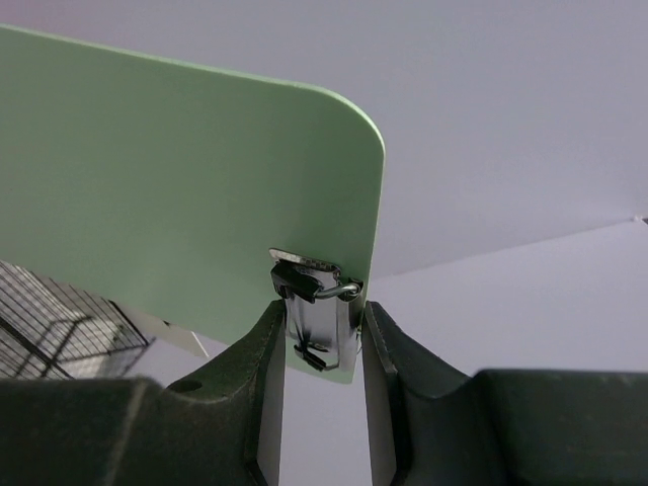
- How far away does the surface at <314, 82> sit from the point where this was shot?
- About 49.2 centimeters from the camera.
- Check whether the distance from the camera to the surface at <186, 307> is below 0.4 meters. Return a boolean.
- True
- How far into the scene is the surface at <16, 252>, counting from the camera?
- I'd say 20.8 centimeters.
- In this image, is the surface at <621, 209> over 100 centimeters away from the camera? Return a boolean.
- False
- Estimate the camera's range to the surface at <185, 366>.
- Roughly 65.6 centimeters.
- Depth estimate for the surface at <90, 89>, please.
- Roughly 12.0 centimeters.
